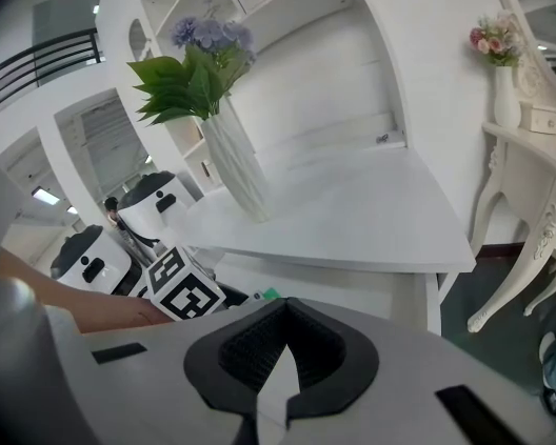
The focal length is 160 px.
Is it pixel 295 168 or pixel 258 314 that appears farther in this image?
pixel 295 168

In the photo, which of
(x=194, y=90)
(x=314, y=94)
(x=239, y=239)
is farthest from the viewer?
(x=314, y=94)

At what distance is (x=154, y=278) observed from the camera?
0.167 meters

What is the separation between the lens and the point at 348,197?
26.2 centimetres

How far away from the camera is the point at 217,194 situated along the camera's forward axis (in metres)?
0.747

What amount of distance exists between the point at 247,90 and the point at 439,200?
0.824 meters

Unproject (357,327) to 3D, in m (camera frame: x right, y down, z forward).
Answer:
(0.039, 0.054, 0.067)

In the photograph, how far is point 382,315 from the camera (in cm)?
19.4

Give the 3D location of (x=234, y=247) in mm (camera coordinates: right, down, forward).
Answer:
(-81, 47, 290)

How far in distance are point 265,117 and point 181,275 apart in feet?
2.445

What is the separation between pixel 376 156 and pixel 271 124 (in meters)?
0.522

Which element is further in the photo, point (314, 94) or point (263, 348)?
point (314, 94)

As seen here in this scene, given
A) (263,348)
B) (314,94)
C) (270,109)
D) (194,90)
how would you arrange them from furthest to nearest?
(270,109) > (314,94) > (194,90) > (263,348)

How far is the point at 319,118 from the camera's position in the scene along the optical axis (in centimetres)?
56.2

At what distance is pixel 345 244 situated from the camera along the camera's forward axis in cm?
18.5

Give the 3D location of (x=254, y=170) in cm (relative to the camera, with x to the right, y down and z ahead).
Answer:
(-4.1, -8.8, 26.6)

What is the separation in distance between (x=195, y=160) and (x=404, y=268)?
3.064 ft

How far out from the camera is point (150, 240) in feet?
3.275

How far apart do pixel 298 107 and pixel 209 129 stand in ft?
1.690

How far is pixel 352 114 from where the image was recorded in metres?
0.493

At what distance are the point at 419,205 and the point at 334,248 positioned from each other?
0.137 meters

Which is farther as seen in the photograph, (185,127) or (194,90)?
(185,127)

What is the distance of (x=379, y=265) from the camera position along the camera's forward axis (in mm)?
146
